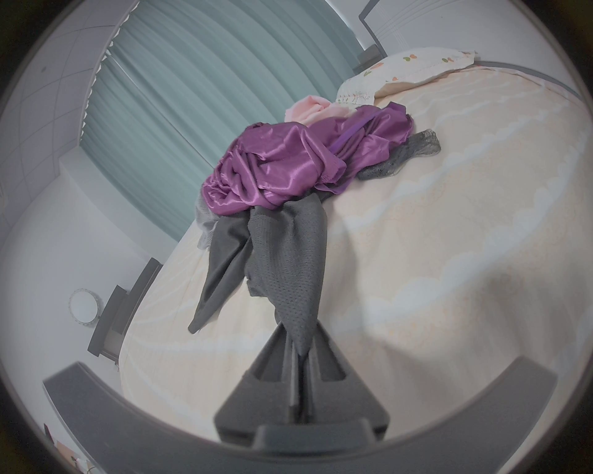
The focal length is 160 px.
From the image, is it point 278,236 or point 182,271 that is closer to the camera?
point 278,236

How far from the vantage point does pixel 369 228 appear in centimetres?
11.5

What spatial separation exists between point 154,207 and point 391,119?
9.168ft

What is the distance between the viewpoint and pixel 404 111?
178 millimetres

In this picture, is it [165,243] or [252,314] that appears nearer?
[252,314]

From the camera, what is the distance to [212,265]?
0.213 m

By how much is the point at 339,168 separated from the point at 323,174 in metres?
0.018

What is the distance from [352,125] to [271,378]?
0.229 m

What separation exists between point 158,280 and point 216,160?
4.056 feet

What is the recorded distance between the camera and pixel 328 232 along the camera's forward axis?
14.1 cm

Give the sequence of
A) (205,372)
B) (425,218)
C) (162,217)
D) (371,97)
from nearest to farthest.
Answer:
(425,218) < (205,372) < (371,97) < (162,217)

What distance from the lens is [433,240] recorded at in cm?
7.8

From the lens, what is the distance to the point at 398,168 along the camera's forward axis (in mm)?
132

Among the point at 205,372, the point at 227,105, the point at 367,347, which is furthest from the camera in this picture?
the point at 227,105

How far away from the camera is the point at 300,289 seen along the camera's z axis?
81 mm

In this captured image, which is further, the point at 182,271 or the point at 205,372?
the point at 182,271

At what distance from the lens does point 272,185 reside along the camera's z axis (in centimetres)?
15.1

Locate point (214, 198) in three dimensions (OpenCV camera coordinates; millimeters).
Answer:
(-133, -62, 239)

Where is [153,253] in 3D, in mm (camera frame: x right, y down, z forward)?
(-2200, 245, 1948)

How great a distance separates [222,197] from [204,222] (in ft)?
0.306

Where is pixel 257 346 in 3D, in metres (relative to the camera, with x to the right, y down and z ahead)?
(-0.029, 0.083, 0.106)

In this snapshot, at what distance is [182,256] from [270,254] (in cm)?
63.2

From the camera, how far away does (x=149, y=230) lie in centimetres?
198.3
